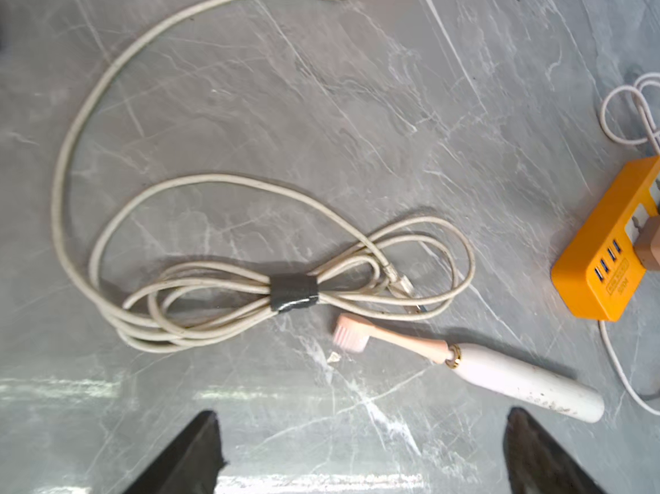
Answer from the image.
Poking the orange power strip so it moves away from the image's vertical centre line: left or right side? left
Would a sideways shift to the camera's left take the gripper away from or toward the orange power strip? away from
